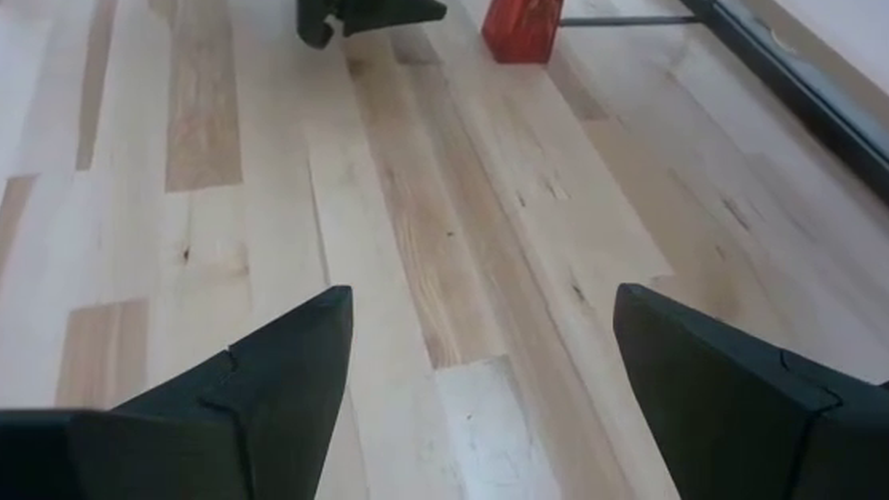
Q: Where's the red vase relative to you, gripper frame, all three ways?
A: Right: 2.6 in; up: 2.8 in; forward: 14.4 in.
